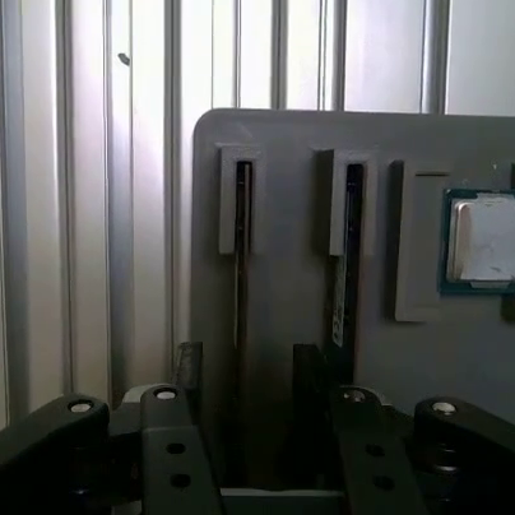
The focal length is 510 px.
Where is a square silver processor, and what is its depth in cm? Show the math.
Location: (493, 226)
Edge pixels: (489, 283), (496, 194)
Span in pixels = √((496 - 489)² + (283 - 194)²) = 89 px
Physical span ≈ 3.2 cm
Depth = focal length × physical span / span in pixels = 510 × 3.2 / 89 = 18.3 cm
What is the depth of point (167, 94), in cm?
18.7
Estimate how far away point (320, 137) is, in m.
0.18
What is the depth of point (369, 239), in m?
0.17
